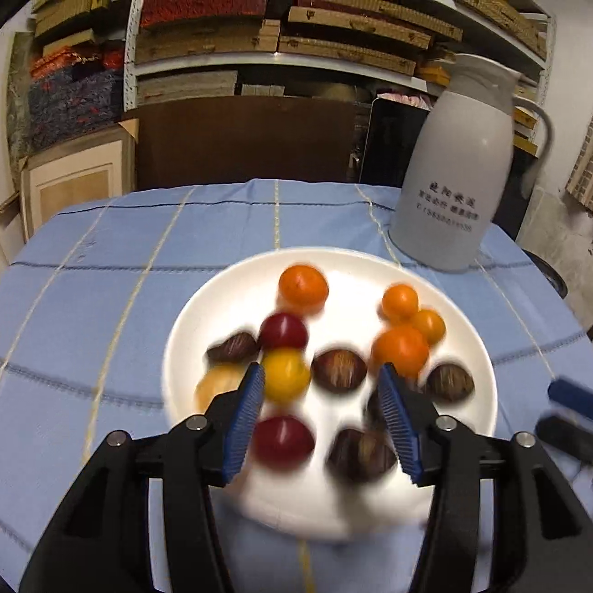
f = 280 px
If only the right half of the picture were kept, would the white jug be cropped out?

no

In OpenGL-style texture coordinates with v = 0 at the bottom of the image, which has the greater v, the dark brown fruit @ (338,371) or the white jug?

the white jug

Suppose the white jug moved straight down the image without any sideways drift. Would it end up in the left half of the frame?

no

